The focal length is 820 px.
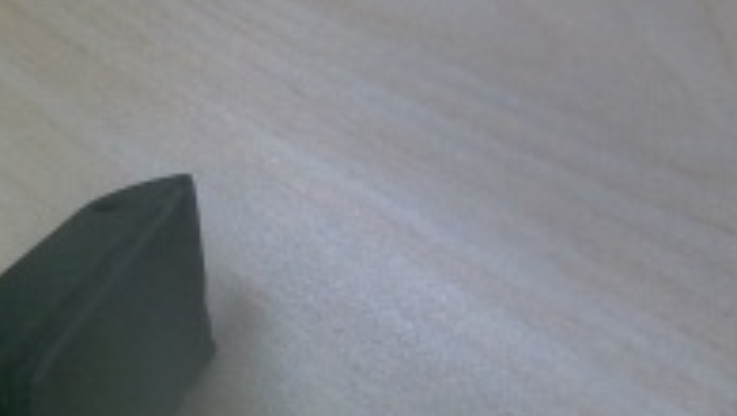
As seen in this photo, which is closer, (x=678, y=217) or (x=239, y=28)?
(x=678, y=217)

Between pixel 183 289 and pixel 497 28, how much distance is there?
2.40 inches

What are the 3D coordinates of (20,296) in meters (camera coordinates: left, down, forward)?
(0.026, 0.007, 0.066)

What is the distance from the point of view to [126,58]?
0.412 ft

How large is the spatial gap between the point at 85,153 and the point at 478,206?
0.055m

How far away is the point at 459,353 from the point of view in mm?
101

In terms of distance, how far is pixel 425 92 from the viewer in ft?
0.384

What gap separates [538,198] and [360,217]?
0.024 meters

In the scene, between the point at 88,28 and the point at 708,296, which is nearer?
the point at 708,296

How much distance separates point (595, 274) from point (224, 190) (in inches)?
1.99

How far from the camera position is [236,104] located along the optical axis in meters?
0.120

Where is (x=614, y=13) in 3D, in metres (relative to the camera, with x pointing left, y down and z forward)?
(-0.037, -0.029, 0.119)

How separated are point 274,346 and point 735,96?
0.235 feet

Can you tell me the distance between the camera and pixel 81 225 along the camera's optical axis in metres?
0.079

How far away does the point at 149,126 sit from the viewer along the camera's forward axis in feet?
0.393

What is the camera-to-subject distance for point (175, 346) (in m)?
0.088

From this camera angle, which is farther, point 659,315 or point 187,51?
point 187,51

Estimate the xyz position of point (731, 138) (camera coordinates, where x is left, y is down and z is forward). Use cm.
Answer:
(-5.0, -1.0, 10.8)

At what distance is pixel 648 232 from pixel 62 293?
2.78 inches

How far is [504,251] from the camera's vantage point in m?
0.105

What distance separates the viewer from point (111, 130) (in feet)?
0.395
